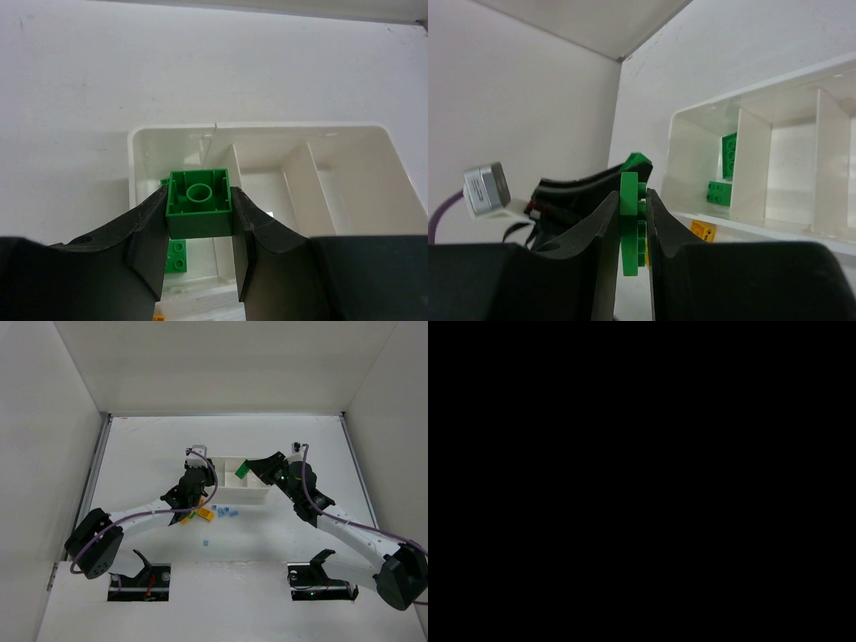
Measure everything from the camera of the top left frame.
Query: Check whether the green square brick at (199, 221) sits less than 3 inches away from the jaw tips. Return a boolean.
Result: true
